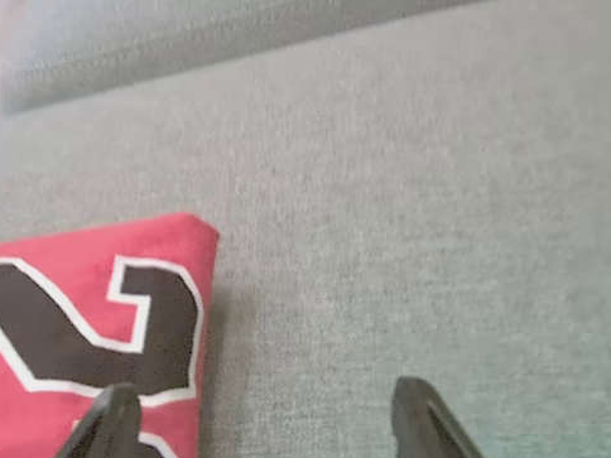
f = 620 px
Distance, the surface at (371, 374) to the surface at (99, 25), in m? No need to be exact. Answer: 0.40 m
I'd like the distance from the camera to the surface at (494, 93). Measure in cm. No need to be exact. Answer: 22 cm
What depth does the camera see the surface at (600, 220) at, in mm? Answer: 164 mm
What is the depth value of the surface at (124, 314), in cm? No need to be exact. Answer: 13 cm
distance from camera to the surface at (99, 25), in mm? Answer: 464 mm
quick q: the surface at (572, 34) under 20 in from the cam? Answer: yes
